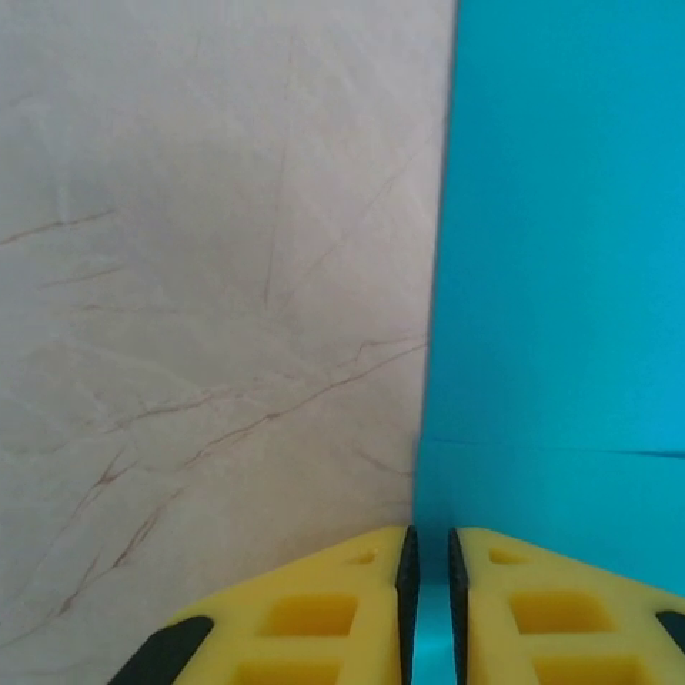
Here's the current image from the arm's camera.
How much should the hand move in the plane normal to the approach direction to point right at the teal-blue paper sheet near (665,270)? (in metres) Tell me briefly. Go 0.042 metres right and 0.041 metres up.
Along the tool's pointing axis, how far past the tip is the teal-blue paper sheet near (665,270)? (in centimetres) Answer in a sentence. Along where the gripper points, the separation between its tips and the teal-blue paper sheet near (665,270) is 2.7 centimetres.
